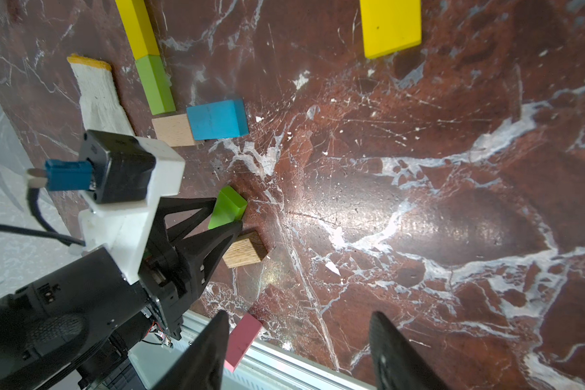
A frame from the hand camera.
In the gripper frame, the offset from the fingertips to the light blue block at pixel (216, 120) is 7.7 centimetres to the left, 5.2 centimetres up and 14.6 centimetres forward.
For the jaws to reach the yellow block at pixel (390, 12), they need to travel 4.9 centimetres to the right, 11.6 centimetres up and 8.8 centimetres forward.
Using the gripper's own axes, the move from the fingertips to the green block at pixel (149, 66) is 14.8 centimetres to the left, 9.3 centimetres up and 18.4 centimetres forward.
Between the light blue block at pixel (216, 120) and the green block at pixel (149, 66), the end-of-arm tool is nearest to the light blue block.
